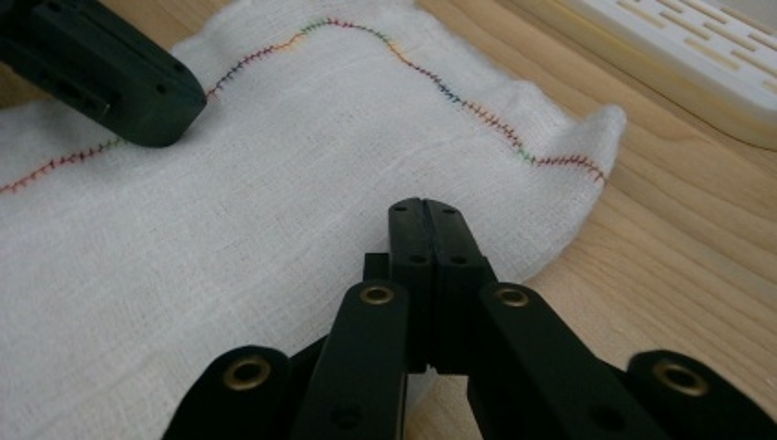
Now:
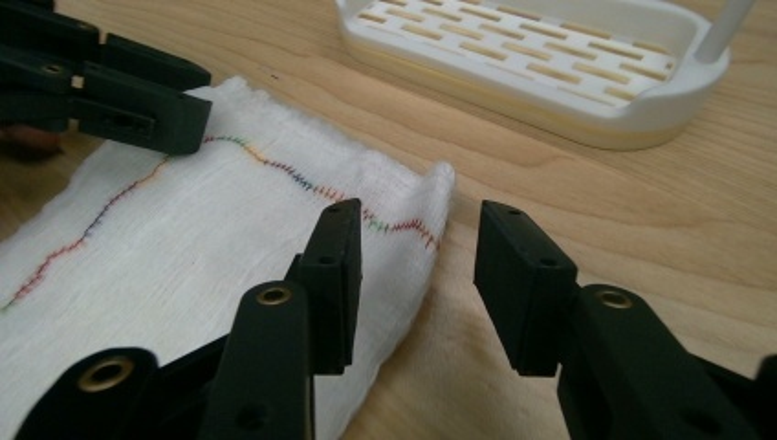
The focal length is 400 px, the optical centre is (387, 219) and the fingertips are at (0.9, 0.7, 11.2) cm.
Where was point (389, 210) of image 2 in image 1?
[537, 144]
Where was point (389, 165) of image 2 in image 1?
[543, 100]
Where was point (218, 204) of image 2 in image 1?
[361, 90]
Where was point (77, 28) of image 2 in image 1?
out of view
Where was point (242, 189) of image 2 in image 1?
[389, 83]
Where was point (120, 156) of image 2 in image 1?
[257, 14]
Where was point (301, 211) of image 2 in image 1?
[450, 119]
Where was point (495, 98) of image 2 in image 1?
[645, 63]
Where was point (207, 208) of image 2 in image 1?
[354, 90]
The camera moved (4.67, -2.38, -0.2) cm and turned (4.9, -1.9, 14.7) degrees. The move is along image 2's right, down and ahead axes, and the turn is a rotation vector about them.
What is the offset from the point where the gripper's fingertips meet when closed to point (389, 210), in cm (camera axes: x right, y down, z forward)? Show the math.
In image 1: (537, 144)
Lens distortion: small
With the camera's turn undone = (537, 144) rotated by (-4.9, 1.9, -14.7) degrees = (530, 141)
Shift in x = 530 - 389 = 141 px
Pixels from centre = 530 - 387 = 143 px
Depth = (focal length · move right - pixels from centre · move ahead) / shift = (400 · 4.67 - 143 · (-0.2)) / 141 = (1868 - (-28.6)) / 141 = 1896.6 / 141 = 13.5 cm
Right of the camera = (x - centre x) · depth / focal length = (389 - 387) · 13.5 / 400 = 0.1 cm
Down from the camera = (y - centre y) · depth / focal length = (210 - 219) · 13.5 / 400 = -0.3 cm
Offset = (right, down, depth) - fingertips = (0.1, -0.3, 13.5) - (0.9, 0.7, 11.2) = (-0.8, -1.0, 2.3) cm
If I closed now, would that point be between the fingertips? no
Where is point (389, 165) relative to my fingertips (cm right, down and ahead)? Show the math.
In image 1: (543, 100)
Lens distortion: small
With the camera's turn undone = (543, 100) rotated by (-4.9, 1.9, -14.7) degrees = (523, 98)
Shift in x = 523 - 389 = 134 px
Pixels from centre = 523 - 387 = 136 px
Depth = (focal length · move right - pixels from centre · move ahead) / shift = (400 · 4.67 - 136 · (-0.2)) / 134 = (1868 - (-27.2)) / 134 = 1895.2 / 134 = 14.1 cm
Right of the camera = (x - centre x) · depth / focal length = (389 - 387) · 14.1 / 400 = 0.1 cm
Down from the camera = (y - centre y) · depth / focal length = (165 - 219) · 14.1 / 400 = -1.9 cm
Offset = (right, down, depth) - fingertips = (0.1, -1.9, 14.1) - (0.9, 0.7, 11.2) = (-0.8, -2.6, 2.9) cm
If I closed now, would that point be between the fingertips? no
